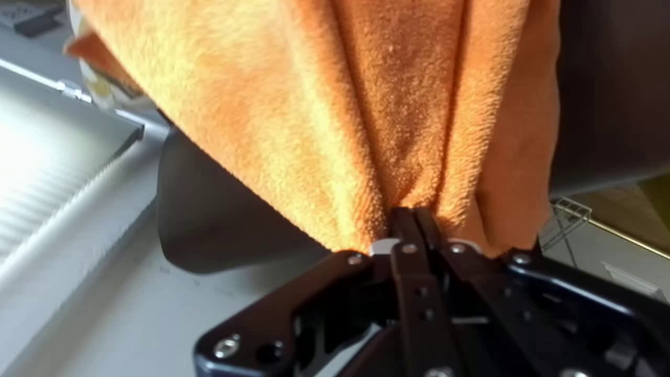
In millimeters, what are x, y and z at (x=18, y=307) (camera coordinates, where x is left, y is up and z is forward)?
(441, -162, 531)

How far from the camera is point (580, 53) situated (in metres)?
0.345

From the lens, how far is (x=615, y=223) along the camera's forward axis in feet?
4.489

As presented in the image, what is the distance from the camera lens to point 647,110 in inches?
13.17

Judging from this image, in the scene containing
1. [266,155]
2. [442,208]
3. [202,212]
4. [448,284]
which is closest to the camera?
[448,284]

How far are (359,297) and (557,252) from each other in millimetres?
1251

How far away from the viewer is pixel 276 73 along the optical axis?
6.90 inches

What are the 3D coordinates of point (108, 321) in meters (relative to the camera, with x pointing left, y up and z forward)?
(0.352, -0.201, 0.591)

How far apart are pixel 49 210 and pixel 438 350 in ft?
2.385

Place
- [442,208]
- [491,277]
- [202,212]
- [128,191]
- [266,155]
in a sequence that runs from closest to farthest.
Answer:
[491,277]
[442,208]
[266,155]
[202,212]
[128,191]

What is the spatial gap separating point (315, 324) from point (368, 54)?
112mm

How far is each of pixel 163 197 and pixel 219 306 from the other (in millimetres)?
226

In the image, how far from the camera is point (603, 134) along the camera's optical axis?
35.0cm

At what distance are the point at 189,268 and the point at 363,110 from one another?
49.7cm

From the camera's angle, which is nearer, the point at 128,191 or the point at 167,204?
the point at 167,204

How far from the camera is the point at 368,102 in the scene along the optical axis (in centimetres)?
16.3

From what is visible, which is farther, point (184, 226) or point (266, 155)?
point (184, 226)

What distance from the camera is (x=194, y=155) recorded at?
0.518m

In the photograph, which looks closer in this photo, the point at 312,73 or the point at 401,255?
the point at 401,255

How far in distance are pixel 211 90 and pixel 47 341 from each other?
0.566m

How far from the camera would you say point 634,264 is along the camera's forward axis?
52.17 inches

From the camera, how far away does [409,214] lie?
0.516ft

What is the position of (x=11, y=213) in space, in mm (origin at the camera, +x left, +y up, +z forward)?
(502, -36, 593)
